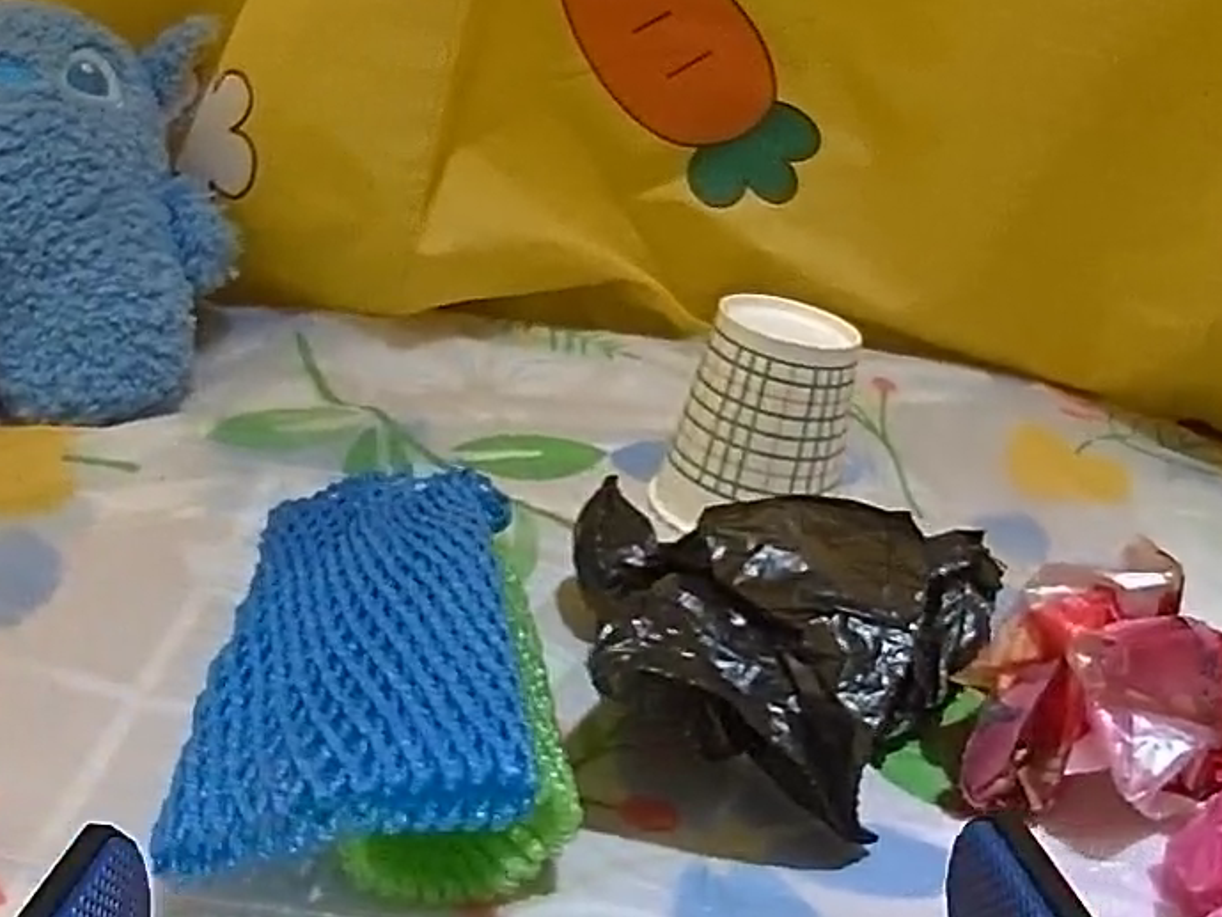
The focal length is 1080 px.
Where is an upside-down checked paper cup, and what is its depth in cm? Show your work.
Position in the image: (765, 394)
Edges: (685, 398), (842, 463)
Size in the image = sqrt((842 - 685)^2 + (463 - 398)^2) = 170 px
Physical size: about 5.9 cm
Distance from the camera = focal length * physical size / size in the image = 1080 * 5.9 / 170 = 37.5 cm
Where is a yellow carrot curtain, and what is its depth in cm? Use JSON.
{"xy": [917, 38], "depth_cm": 43.5}
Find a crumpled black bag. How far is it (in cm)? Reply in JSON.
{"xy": [784, 642], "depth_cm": 24.2}
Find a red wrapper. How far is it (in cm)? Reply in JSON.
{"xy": [1111, 683], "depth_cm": 24.6}
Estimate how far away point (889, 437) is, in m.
0.45
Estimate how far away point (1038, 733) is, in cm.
25.4
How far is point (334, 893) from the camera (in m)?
0.22
